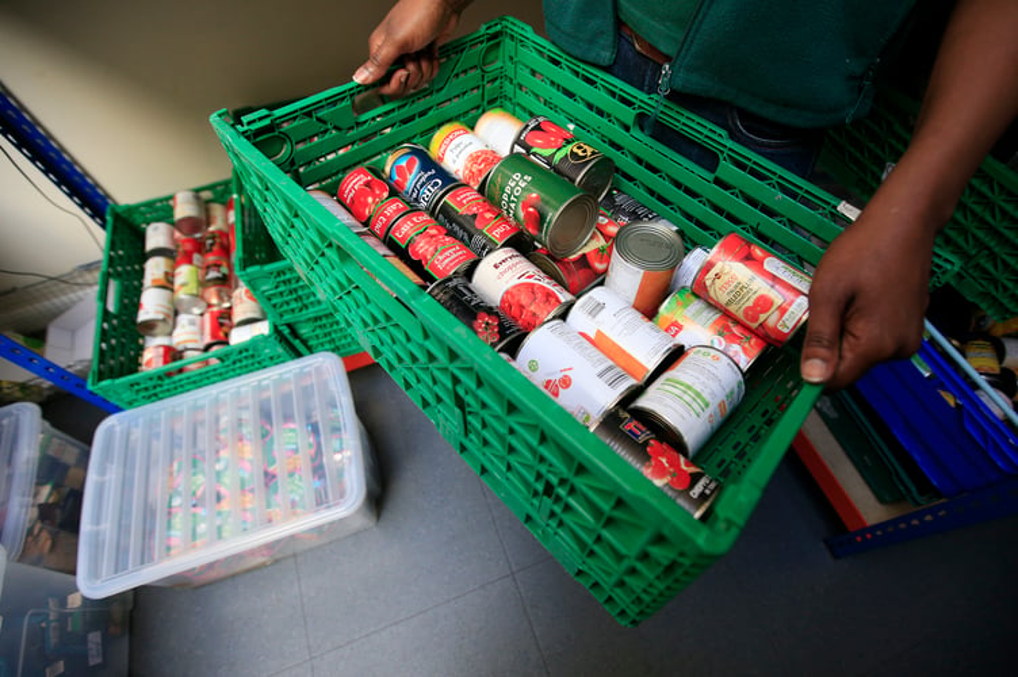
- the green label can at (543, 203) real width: 6.2 cm
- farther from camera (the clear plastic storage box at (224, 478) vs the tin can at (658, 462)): the clear plastic storage box
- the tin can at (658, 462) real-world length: 10.4 cm
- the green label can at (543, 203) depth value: 55.7 cm
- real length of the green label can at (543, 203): 11.5 cm
